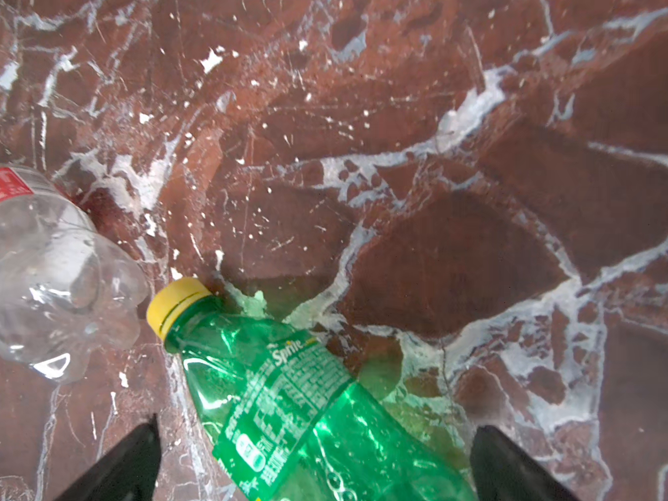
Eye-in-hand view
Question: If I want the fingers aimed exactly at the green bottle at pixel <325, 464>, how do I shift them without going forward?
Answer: 0.006m right, 0.031m down

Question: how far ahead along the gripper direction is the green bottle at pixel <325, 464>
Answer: 0.013m

